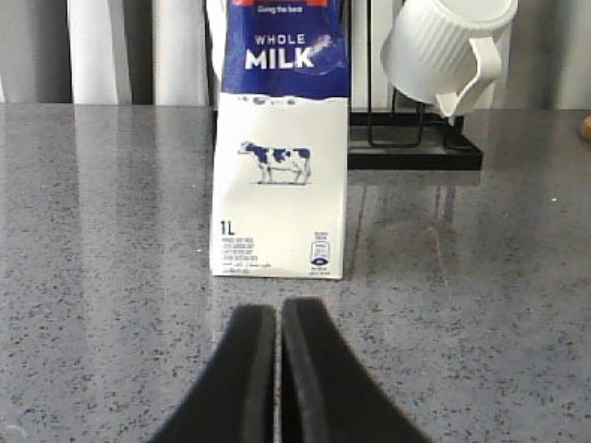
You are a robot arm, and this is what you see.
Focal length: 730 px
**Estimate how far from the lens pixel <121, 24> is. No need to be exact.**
73 centimeters

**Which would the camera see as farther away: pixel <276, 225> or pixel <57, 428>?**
pixel <276, 225>

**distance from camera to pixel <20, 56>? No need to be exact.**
74 centimeters

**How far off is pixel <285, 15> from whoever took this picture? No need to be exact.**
36 centimeters

